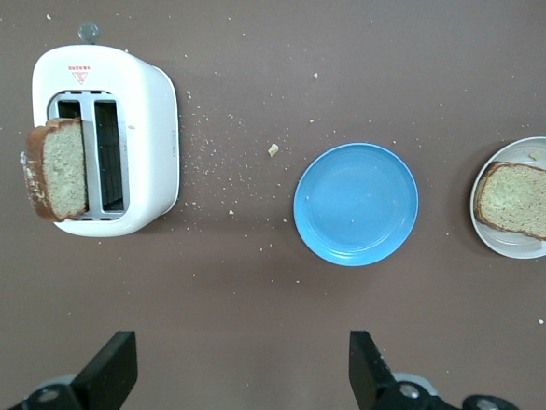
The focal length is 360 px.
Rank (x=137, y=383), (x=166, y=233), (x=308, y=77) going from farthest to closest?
1. (x=137, y=383)
2. (x=166, y=233)
3. (x=308, y=77)

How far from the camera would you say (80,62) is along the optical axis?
0.391 meters

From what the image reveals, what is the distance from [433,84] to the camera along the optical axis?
1.849ft

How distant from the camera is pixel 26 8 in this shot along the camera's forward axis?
1.727ft

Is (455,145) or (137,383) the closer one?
(455,145)

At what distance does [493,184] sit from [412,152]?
0.439 feet

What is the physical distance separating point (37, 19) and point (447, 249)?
0.743m

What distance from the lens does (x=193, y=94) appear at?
55.6 centimetres

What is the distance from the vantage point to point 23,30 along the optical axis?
1.745 ft

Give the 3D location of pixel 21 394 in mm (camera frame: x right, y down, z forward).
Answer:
(-456, 344, 647)

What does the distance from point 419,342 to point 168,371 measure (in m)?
0.453

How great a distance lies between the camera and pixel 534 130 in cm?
58.0

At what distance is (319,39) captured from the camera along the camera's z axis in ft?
1.794

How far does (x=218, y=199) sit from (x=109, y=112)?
0.221 metres

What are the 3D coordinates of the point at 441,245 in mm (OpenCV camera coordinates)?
(285, 68, 613)

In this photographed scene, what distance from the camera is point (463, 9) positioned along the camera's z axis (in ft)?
1.787

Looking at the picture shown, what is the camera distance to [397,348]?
648mm

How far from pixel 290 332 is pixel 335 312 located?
0.282ft

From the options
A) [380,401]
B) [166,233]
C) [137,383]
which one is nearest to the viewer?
[380,401]

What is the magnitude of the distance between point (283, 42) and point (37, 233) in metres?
0.505

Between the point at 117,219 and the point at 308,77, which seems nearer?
the point at 117,219

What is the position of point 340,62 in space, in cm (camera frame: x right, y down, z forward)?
(10.3, -21.9, 55.4)

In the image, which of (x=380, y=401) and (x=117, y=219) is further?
(x=117, y=219)
